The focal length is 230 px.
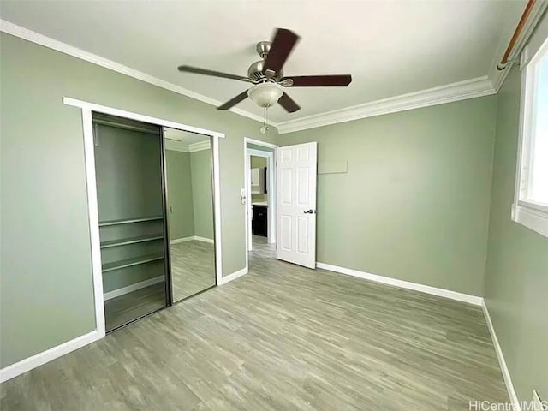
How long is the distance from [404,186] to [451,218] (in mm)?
654

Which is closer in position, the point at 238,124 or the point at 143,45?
the point at 143,45

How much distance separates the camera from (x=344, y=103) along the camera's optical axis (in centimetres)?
318

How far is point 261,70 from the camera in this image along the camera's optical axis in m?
1.70

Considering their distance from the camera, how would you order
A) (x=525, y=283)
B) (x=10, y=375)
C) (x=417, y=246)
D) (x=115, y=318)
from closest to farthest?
1. (x=525, y=283)
2. (x=10, y=375)
3. (x=115, y=318)
4. (x=417, y=246)

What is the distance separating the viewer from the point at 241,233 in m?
3.63

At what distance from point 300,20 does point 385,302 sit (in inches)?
116

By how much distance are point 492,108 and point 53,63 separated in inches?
164

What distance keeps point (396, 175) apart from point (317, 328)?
2.23m

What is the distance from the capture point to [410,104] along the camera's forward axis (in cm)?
296

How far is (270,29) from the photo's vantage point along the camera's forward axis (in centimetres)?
170

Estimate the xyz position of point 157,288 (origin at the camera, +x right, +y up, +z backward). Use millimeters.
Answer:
(-1615, -1150, -3211)

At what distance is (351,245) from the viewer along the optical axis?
360 cm

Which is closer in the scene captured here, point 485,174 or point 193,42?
point 193,42

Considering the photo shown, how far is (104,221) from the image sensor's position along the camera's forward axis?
285 centimetres

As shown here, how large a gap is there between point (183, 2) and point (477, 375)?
10.6 feet

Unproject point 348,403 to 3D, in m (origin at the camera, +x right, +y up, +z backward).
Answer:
(0.48, -1.27, -1.47)

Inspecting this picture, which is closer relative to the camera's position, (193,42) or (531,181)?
(531,181)

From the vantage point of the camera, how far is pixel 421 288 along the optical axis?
3.03 m

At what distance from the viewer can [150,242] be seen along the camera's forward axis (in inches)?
126

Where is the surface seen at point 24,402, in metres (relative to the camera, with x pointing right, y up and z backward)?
(-1.61, -1.27, -1.49)

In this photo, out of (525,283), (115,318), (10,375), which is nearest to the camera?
(525,283)

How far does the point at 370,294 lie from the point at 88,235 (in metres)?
3.16
